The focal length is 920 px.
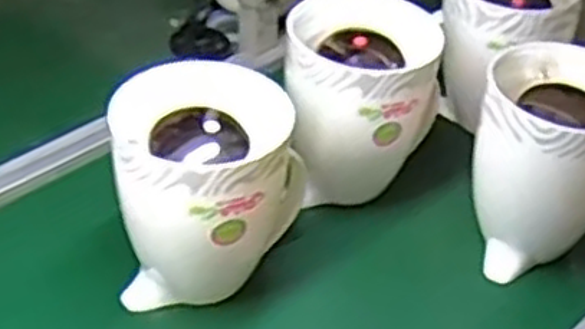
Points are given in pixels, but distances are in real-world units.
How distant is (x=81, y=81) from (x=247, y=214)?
496 millimetres

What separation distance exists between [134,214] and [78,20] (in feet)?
1.736

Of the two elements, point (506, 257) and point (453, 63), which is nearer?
point (506, 257)

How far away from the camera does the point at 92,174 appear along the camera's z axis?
885 mm

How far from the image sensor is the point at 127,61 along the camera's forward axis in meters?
1.219

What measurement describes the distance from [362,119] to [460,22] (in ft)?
0.689

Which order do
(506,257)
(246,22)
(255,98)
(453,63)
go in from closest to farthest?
(255,98) → (506,257) → (453,63) → (246,22)

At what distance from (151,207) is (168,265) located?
80mm

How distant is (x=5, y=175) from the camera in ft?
3.115

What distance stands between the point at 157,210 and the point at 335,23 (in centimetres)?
28.6

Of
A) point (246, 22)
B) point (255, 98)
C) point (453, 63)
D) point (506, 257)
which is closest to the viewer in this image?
point (255, 98)

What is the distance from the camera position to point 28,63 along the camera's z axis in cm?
122.1

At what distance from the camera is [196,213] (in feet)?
2.460

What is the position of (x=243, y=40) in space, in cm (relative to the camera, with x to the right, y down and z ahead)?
(-6.2, -15.9, 119.3)

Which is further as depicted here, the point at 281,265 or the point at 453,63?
the point at 453,63

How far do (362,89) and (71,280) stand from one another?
1.061 feet

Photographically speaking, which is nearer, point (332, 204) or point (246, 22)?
point (332, 204)

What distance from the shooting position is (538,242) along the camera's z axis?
2.876 ft

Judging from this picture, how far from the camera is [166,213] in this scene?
2.489 ft

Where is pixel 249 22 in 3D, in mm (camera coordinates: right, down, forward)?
(-54, -180, 1175)

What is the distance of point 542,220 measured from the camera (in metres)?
0.851

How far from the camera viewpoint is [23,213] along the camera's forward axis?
2.836 feet

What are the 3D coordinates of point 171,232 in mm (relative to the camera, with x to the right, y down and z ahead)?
(-101, 57, 781)
